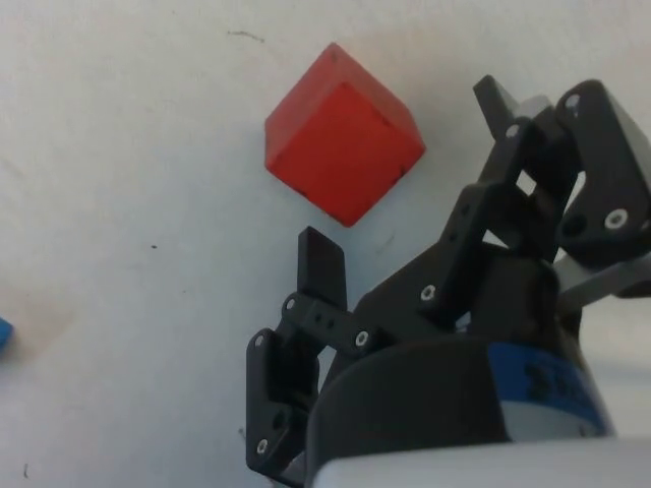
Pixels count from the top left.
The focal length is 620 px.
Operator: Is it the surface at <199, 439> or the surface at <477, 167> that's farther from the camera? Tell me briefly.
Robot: It would be the surface at <199, 439>.
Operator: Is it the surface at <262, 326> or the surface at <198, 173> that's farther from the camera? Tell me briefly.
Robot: It would be the surface at <262, 326>.
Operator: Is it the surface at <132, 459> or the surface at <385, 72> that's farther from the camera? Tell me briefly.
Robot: It would be the surface at <132, 459>.
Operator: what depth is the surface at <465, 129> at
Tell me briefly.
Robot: About 30.4 cm.
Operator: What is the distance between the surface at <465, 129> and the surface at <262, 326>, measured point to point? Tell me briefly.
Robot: Close to 16.2 cm.
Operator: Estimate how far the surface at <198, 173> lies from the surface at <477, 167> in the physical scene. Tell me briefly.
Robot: Close to 14.1 cm.
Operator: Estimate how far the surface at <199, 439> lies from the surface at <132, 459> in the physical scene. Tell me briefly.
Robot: I get 5.0 cm.
